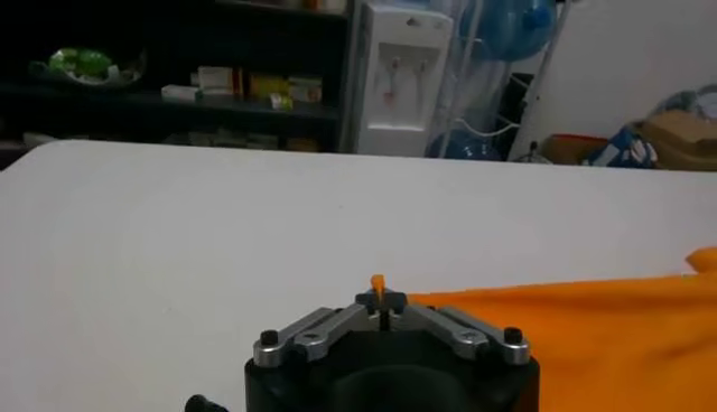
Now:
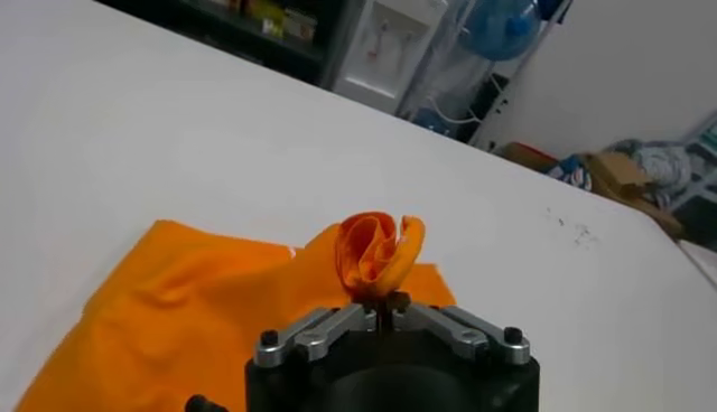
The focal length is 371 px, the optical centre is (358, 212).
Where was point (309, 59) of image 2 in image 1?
[324, 120]
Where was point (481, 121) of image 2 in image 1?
[519, 125]
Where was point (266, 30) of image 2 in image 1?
[275, 105]
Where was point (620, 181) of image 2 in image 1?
[689, 140]
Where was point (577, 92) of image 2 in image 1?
[605, 64]
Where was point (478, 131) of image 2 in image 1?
[518, 136]
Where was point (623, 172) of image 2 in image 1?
[687, 130]
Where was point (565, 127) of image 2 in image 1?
[603, 103]
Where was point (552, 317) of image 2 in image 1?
out of view
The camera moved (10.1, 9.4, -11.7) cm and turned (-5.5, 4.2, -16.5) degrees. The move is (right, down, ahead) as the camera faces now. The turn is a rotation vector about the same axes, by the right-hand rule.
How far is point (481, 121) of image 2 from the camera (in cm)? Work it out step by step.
Match in image 1: (519, 125)
Lens distortion: small
Without the rotation = (519, 125) rotated by (5.5, -4.2, 16.5) degrees = (514, 136)
Parallax in x = 514 − 481 = 33 px
Pixels from centre = 514 − 358 = 156 px
Depth = (focal length × move right − pixels from centre × move ahead) ÷ parallax = (371 × 10.1 − 156 × (-11.7)) ÷ 33 = (3747.1 − (-1825.2)) ÷ 33 = 5572.3 ÷ 33 = 168.9 cm
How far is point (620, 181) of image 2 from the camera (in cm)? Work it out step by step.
Match in image 1: (689, 140)
Lens distortion: small
Without the rotation = (689, 140) rotated by (5.5, -4.2, 16.5) degrees = (658, 198)
Parallax in x = 658 − 620 = 38 px
Pixels from centre = 658 − 358 = 300 px
Depth = (focal length × move right − pixels from centre × move ahead) ÷ parallax = (371 × 10.1 − 300 × (-11.7)) ÷ 38 = (3747.1 − (-3510)) ÷ 38 = 7257.1 ÷ 38 = 191.0 cm
